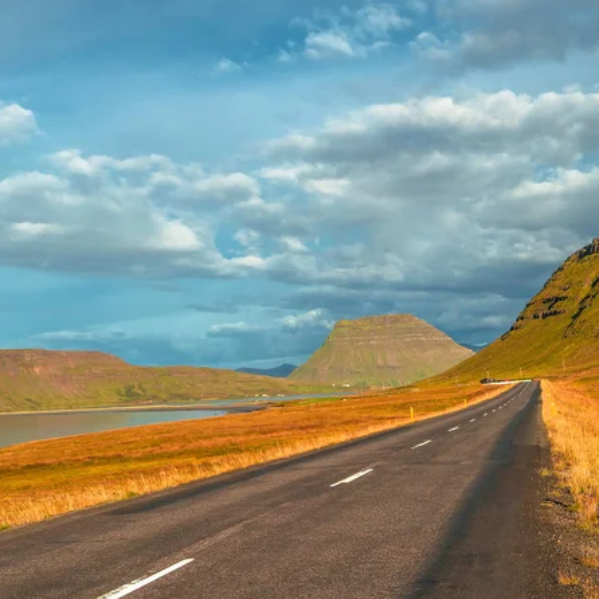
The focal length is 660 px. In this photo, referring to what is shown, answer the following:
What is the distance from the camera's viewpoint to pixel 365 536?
10.8 meters

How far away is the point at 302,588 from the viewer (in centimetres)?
790

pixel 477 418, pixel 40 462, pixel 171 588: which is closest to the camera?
pixel 171 588

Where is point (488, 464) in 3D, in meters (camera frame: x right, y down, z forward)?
(5.96, 5.22, 20.83)

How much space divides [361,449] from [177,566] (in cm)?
1933

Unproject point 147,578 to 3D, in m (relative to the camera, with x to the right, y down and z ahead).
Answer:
(-1.96, 3.60, 8.39)

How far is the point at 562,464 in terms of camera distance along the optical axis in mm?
19732

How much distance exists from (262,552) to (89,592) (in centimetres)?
273

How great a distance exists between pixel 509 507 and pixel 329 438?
20.8m

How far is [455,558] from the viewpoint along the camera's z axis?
946cm

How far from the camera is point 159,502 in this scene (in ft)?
51.0

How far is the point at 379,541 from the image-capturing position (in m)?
10.4

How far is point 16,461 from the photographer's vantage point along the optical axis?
196 ft

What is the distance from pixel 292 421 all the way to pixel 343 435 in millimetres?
44258

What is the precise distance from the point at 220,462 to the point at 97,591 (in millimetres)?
18469

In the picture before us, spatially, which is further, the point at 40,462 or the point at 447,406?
the point at 447,406

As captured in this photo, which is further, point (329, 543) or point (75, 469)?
point (75, 469)

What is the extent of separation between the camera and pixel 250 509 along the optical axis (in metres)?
13.5

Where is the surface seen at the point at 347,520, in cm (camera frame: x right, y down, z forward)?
(88, 410, 1214)

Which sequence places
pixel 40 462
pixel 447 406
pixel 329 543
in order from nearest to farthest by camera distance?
1. pixel 329 543
2. pixel 40 462
3. pixel 447 406

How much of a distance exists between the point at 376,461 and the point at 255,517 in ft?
34.1

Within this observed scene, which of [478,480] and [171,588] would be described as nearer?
[171,588]

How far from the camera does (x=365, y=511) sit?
42.8ft
